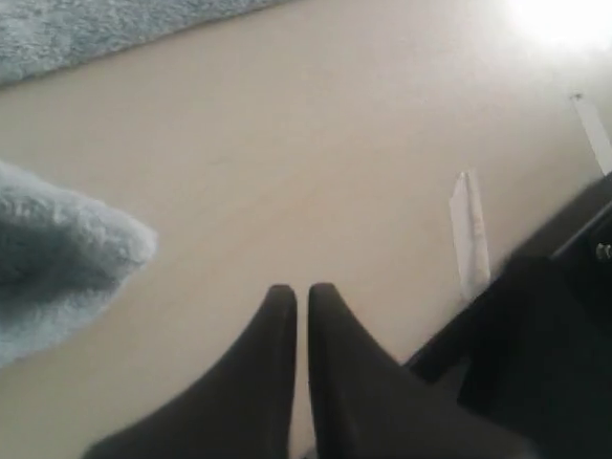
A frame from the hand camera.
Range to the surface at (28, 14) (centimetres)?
Approx. 15.7 centimetres.

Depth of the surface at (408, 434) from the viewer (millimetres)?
Approx. 60 millimetres.

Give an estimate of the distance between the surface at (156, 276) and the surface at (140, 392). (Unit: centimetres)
Approx. 3.7 centimetres.

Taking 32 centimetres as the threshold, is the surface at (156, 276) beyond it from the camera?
No.

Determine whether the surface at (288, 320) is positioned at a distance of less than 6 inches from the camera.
Yes.

